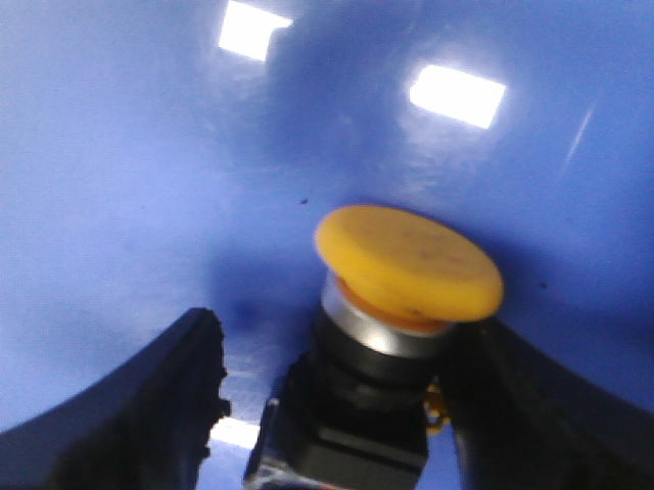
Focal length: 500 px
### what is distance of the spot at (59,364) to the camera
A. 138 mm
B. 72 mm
A. 138 mm

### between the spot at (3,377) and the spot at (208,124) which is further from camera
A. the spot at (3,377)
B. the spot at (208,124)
A. the spot at (3,377)

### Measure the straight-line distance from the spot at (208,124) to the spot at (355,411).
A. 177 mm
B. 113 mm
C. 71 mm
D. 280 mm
C. 71 mm

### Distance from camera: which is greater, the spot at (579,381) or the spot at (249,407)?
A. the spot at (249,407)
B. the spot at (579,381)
A. the spot at (249,407)

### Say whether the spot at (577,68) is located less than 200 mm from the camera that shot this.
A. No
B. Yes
B. Yes

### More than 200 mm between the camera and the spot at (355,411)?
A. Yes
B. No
B. No

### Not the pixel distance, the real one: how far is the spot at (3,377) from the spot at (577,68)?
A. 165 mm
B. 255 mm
A. 165 mm

